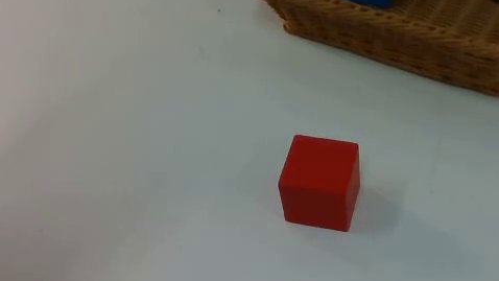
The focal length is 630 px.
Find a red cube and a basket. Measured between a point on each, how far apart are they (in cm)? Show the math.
Red cube: at (321, 182), depth ≈ 44.1 cm
Basket: at (418, 51), depth ≈ 55.2 cm
Gap in the image plane ≈ 13.7 cm
Depth gap = 55.2 - 44.1 = 11.1 cm
Total distance = √(gap in the image plane² + depth gap²) = √(13.7² + 11.1²) = 17.6 cm
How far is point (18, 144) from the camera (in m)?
0.546
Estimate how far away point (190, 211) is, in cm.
49.2
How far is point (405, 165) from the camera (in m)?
0.512
